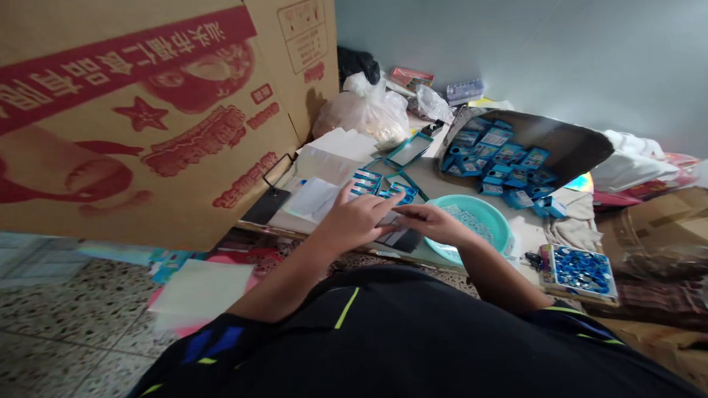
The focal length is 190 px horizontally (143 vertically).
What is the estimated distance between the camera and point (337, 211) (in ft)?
0.95

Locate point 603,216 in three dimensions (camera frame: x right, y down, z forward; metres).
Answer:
(1.834, 0.170, 1.074)

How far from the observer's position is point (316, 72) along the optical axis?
67.4 cm

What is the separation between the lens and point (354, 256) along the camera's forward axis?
133.2 cm

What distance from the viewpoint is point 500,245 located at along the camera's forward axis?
1.753ft

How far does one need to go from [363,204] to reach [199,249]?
0.56m

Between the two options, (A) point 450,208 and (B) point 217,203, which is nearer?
(B) point 217,203

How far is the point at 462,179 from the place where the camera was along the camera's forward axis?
79.9 cm

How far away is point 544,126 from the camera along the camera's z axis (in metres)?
0.59

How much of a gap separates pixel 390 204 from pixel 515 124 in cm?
74.6

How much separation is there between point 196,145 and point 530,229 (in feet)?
3.67

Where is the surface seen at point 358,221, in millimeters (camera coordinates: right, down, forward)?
(8, 42, 268)

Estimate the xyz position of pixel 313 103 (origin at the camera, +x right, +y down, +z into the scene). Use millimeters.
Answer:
(-142, -460, 729)

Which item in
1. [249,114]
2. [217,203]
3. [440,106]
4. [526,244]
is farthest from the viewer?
[440,106]

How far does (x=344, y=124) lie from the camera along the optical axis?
0.76 metres

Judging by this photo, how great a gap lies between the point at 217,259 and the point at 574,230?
60.02 inches

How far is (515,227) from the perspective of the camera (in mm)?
685

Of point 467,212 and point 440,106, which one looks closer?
point 467,212

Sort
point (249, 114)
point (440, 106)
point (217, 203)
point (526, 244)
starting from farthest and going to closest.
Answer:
point (440, 106)
point (526, 244)
point (217, 203)
point (249, 114)

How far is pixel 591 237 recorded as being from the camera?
646 millimetres

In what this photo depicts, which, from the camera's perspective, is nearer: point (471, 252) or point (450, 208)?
point (471, 252)

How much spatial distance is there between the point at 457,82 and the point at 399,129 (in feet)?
1.85

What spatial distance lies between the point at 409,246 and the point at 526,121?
76.9 cm
